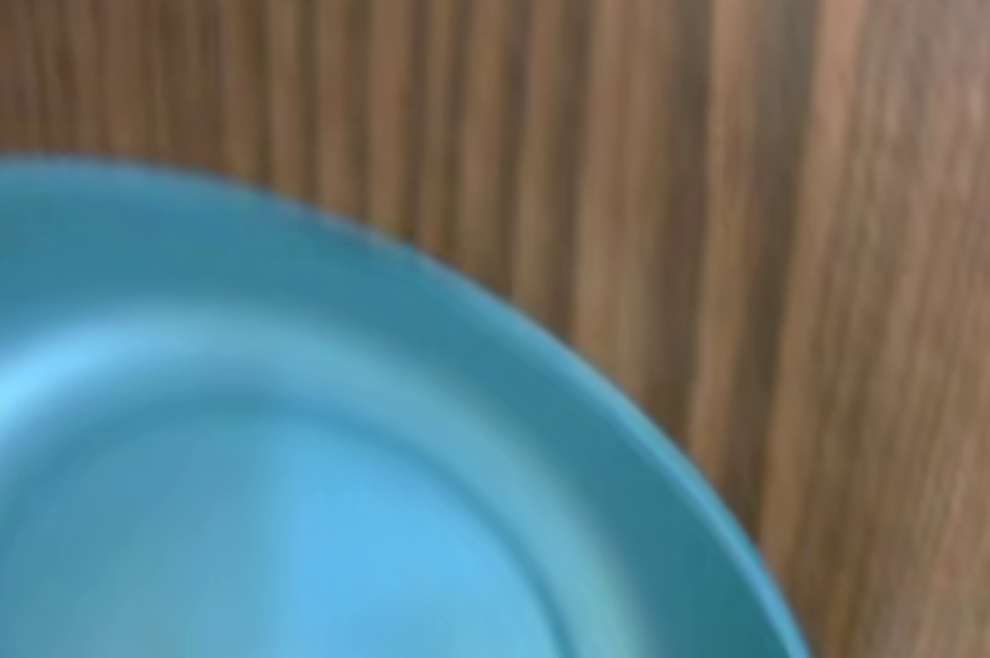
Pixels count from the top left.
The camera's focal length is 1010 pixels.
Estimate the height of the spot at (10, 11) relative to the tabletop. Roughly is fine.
Around 0.00 m.
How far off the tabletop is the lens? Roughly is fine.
Around 0.16 m.
